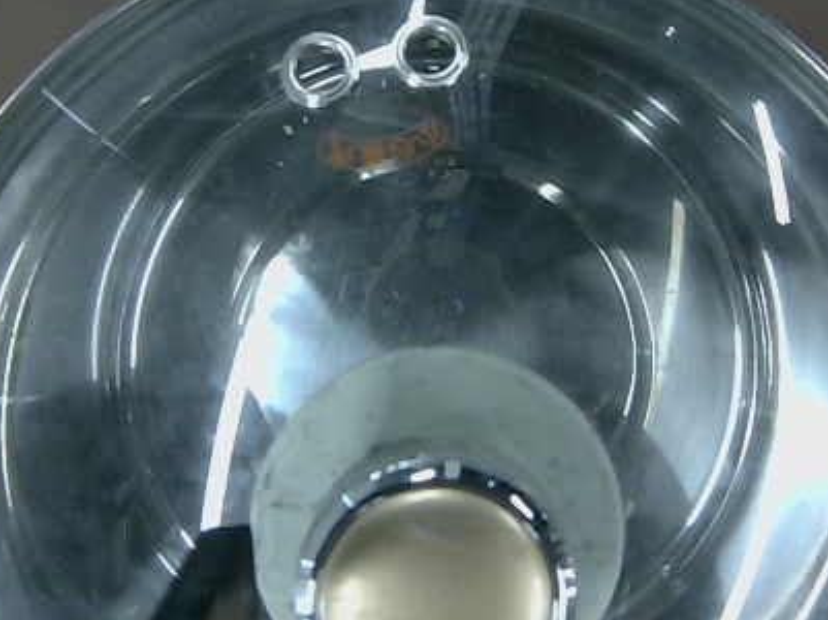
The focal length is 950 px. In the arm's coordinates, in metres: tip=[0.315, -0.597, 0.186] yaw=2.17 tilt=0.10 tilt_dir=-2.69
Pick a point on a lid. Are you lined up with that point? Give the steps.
Lid: pixel (438, 46)
Where the gripper would land: (541, 544)
Gap right in the image ≈ -0.016 m
Gap up in the image ≈ 0.091 m
Image right, in the arm's axes = (cos(yaw), sin(yaw)) = (cos(2.17), sin(2.17)) = (-0.564, 0.826)
Image up, in the arm's axes = (-sin(yaw), cos(yaw)) = (-0.826, -0.564)
Move = gap right × image right + gap up × image up = -0.016 × (-0.564, 0.826) + 0.091 × (-0.826, -0.564) = (-0.066, -0.065) m
Target = tip + move = (0.315, -0.597) + (-0.066, -0.065) = (0.249, -0.662) m
Length of the move = √((-0.066)² + (-0.065)²) = 0.093 m
Lined up (within 0.02 m)? 0.093 ≥ 0.02, so no
